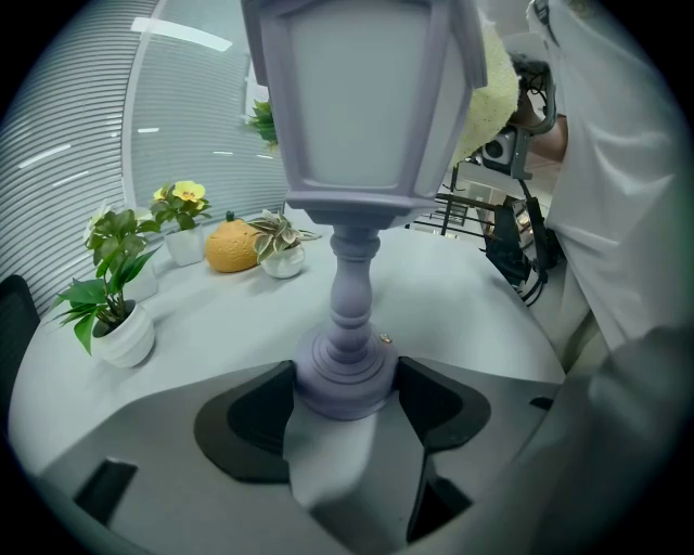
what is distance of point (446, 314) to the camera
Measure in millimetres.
165 millimeters.
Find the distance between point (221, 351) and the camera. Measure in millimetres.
110 millimeters.
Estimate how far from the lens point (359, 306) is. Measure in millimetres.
80 millimeters.
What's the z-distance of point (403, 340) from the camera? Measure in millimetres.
134 millimeters.
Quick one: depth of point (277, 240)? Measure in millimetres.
171 millimeters.
